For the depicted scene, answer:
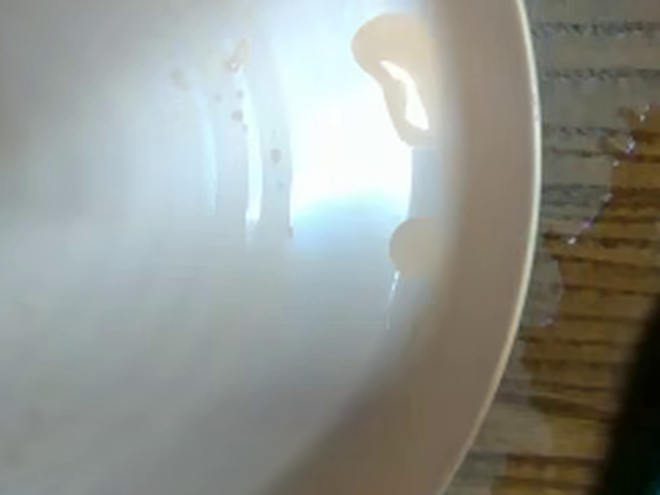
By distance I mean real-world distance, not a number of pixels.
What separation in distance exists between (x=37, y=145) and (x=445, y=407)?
0.080 metres

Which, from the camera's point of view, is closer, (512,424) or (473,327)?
(473,327)

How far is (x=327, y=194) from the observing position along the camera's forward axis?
6.25 inches

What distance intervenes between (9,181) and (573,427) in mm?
118

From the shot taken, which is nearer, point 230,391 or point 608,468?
point 230,391

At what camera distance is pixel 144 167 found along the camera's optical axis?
156 millimetres

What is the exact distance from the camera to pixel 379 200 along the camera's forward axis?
0.521 feet

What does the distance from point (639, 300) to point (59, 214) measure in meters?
0.113

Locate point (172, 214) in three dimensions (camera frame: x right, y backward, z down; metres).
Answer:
(-0.026, -0.158, -0.006)

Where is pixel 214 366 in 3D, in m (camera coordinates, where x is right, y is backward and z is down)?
(-0.020, -0.163, 0.021)

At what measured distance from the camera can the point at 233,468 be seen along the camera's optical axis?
0.165 meters

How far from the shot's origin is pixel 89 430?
16.3 cm

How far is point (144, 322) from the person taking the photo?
161 mm

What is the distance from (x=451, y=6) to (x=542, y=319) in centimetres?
6.5

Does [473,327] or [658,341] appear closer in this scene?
[473,327]

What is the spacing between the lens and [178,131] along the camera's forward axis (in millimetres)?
156

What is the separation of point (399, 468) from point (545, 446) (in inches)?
1.82

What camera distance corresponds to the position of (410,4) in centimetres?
15.2

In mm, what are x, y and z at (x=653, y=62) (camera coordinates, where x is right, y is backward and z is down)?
(63, -170, -36)

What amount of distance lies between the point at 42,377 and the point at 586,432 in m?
0.108

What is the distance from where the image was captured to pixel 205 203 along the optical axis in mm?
158
